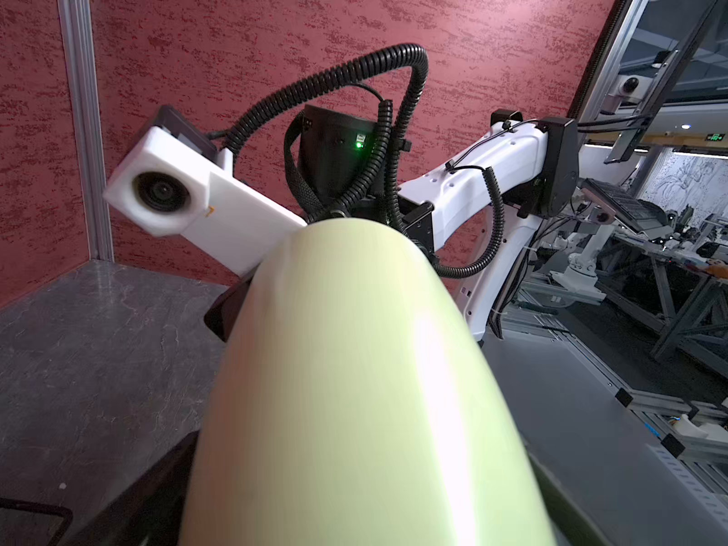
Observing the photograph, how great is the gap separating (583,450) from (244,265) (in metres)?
0.663

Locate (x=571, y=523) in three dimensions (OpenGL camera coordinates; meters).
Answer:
(0.044, -0.050, -0.068)

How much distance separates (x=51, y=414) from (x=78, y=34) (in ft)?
2.066

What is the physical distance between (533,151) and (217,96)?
1.999ft

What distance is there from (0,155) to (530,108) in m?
0.990

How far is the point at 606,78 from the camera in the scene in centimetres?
64.5

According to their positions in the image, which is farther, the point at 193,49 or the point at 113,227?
the point at 113,227

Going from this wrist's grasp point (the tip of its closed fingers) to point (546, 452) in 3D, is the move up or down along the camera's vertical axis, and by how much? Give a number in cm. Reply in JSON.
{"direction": "down", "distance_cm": 23.3}

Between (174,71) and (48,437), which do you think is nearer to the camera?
(48,437)

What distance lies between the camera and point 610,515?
0.457 meters

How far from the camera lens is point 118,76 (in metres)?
0.599

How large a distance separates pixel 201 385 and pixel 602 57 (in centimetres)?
94.7

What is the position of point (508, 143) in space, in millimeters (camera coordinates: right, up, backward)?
(156, 132, -338)

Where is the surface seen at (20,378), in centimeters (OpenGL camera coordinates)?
(-47.2, -13.5, -40.1)

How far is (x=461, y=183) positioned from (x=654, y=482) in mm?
609

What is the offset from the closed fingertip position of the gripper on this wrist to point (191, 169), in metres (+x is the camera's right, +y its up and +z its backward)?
(-0.069, 0.090, -0.030)

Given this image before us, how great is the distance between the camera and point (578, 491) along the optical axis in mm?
477

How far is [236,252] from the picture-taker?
0.163 m

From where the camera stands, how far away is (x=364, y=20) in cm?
59.6

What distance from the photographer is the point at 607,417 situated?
652 millimetres

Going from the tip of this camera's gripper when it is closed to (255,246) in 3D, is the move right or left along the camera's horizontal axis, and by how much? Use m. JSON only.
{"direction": "left", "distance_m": 0.056}

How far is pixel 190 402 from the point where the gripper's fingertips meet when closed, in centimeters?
44.5

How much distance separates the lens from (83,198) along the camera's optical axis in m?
0.657

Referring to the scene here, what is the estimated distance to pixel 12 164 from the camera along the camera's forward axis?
492 millimetres

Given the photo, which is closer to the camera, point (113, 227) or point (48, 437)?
point (48, 437)

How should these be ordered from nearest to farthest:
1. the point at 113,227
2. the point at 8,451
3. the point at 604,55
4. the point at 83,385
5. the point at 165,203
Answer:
1. the point at 165,203
2. the point at 8,451
3. the point at 83,385
4. the point at 604,55
5. the point at 113,227

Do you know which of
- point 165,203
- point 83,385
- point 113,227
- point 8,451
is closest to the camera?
point 165,203
